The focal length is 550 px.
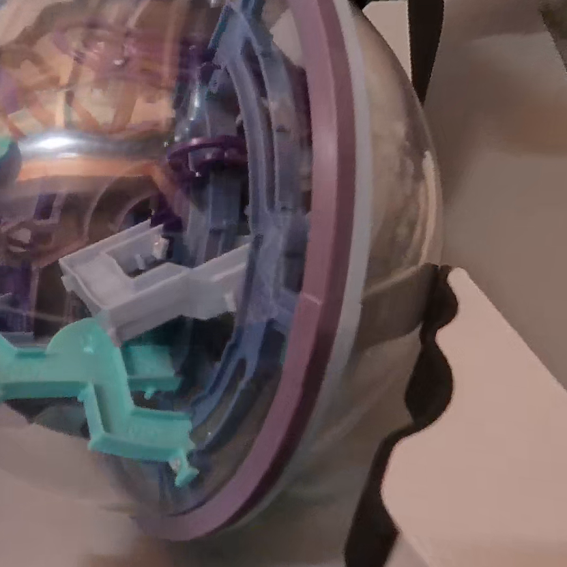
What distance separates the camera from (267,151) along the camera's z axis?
10.3cm

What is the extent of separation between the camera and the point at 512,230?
264 millimetres

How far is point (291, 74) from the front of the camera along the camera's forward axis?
0.346ft

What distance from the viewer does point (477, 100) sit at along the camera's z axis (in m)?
0.316

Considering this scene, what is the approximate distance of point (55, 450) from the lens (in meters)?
0.108

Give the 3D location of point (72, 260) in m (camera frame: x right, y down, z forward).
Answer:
(-0.041, -0.004, 0.101)

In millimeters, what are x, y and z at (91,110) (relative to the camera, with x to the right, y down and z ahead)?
(-40, -35, 107)

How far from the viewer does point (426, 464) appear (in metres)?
0.082

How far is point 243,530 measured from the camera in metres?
0.189

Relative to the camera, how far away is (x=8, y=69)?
108mm

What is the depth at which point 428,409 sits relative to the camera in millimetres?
102
